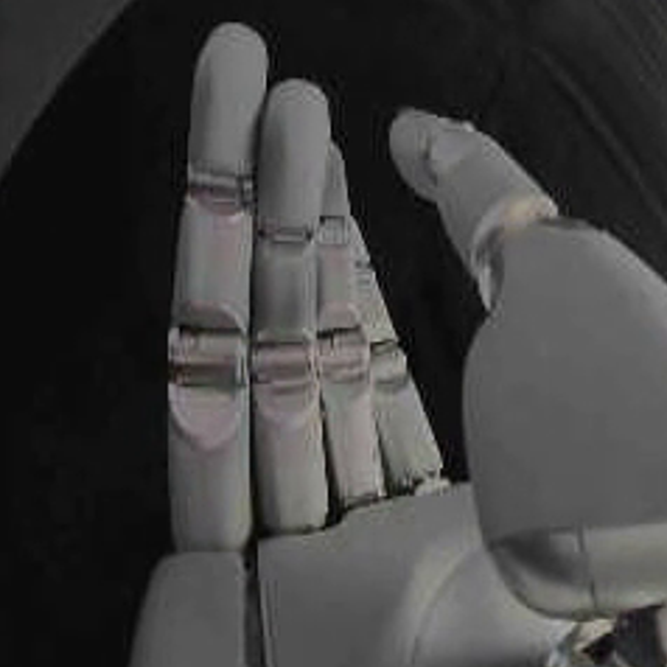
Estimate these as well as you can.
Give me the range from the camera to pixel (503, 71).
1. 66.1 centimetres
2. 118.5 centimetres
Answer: 1
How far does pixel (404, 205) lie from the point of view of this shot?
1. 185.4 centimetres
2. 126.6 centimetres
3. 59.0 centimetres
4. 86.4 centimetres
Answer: 3
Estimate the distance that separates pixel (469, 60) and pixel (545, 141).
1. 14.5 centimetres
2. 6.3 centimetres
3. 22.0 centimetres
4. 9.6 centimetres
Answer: 3
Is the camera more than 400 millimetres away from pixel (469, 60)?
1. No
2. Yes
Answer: 2
